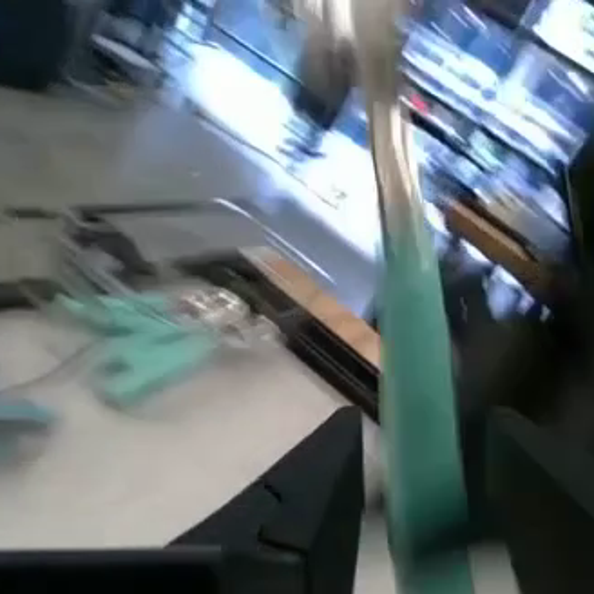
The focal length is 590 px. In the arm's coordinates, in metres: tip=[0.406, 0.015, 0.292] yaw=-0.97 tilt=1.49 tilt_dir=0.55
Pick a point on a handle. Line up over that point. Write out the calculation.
Handle: at (410, 363)
Going straight down, the gripper lands at: (425, 434)
Gap right in the image ≈ -0.009 m
Gap up in the image ≈ 0.004 m
Image right, in the arm's axes = (cos(yaw), sin(yaw)) = (cos(-0.97), sin(-0.97)) = (0.565, -0.825)
Image up, in the arm's axes = (-sin(yaw), cos(yaw)) = (0.825, 0.565)
Move = gap right × image right + gap up × image up = -0.009 × (0.565, -0.825) + 0.004 × (0.825, 0.565) = (-0.002, 0.010) m
Target = tip + move = (0.406, 0.015) + (-0.002, 0.010) = (0.404, 0.025) m
Length of the move = √((-0.002)² + 0.010²) = 0.010 m
Lined up before the move (within 0.02 m)? 0.010 < 0.02, so yes
